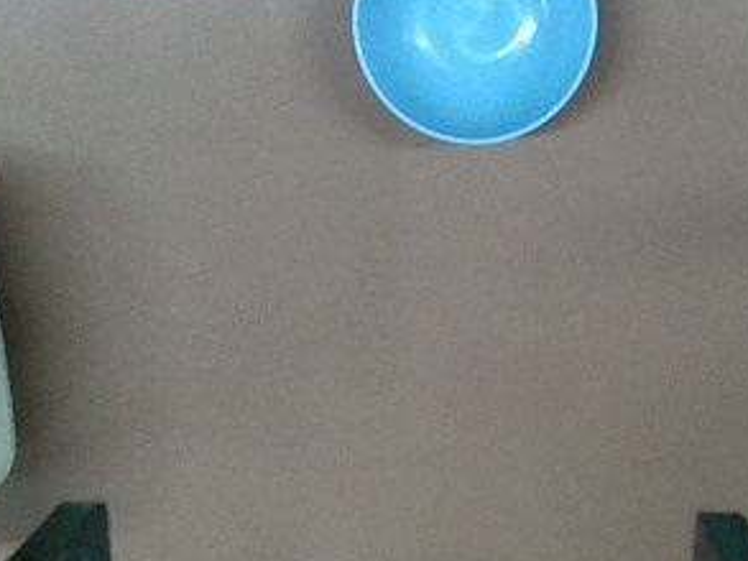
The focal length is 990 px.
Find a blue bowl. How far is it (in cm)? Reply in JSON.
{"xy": [476, 8], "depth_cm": 58.1}
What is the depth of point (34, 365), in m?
0.66
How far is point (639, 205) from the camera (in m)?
0.62
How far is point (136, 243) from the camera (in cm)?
63.5
